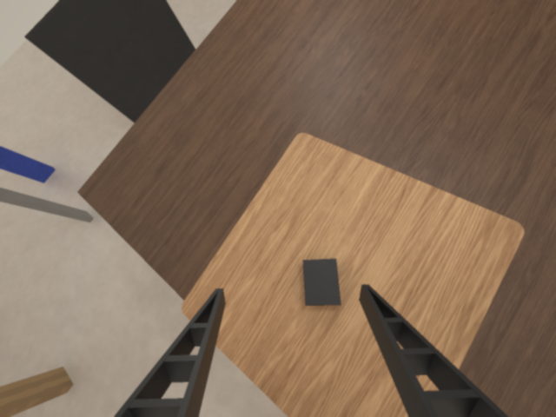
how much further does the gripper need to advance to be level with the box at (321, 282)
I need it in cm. Along the gripper's pointing direction, the box at (321, 282) lies ahead of the fingertips by 20.7 cm.
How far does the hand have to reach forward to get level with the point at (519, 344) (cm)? The remaining forward travel before the fingers are even with the point at (519, 344) is 11.9 cm.
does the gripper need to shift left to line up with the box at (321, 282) No.
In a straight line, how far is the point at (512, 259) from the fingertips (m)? Right now, the point at (512, 259) is 0.427 m from the gripper tips.
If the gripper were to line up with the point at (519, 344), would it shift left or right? For alignment with the point at (519, 344), the direction of travel is right.
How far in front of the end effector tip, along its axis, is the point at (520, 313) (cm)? For the fingertips to be even with the point at (520, 313), the arm must advance 14.4 cm.
